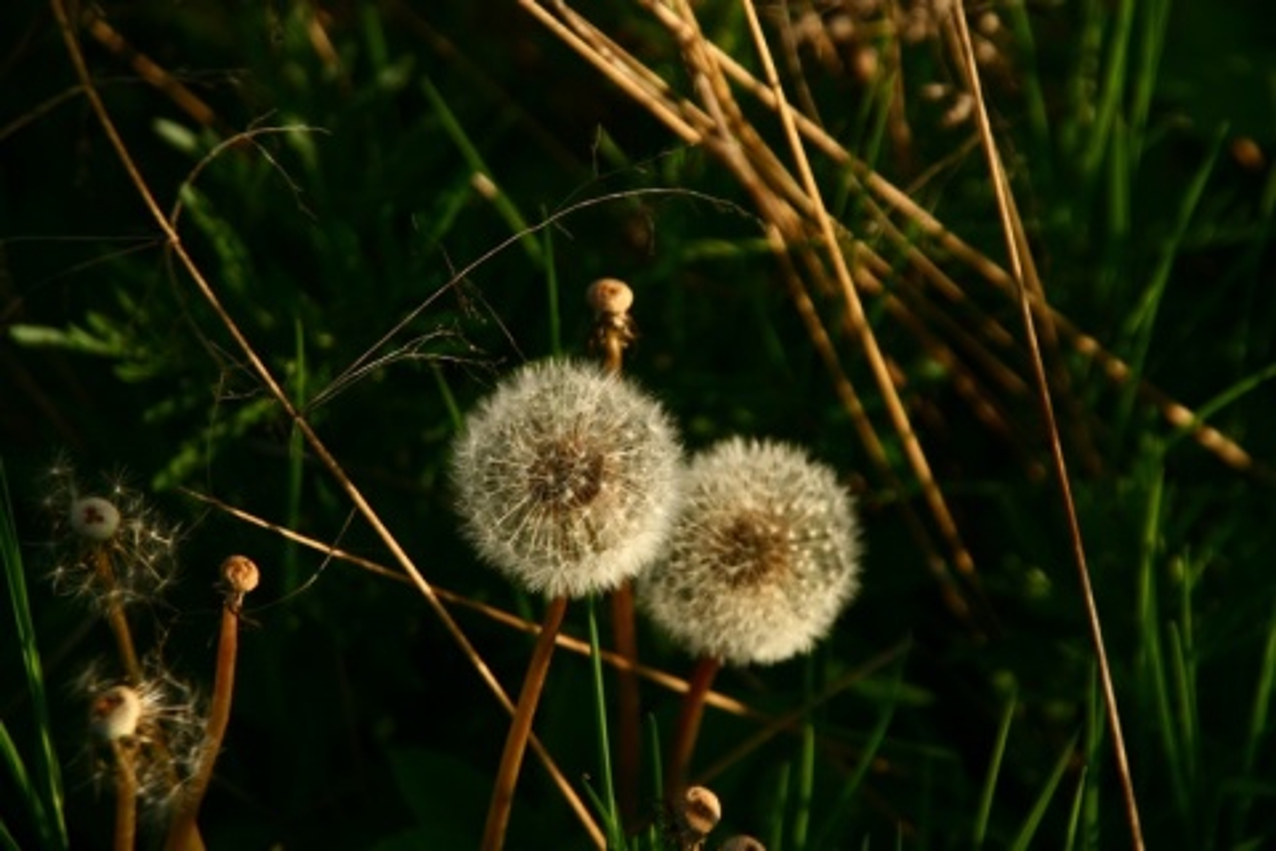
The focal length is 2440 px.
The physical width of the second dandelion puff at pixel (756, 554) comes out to 4.5 cm.
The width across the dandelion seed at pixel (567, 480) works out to 4.3 cm.
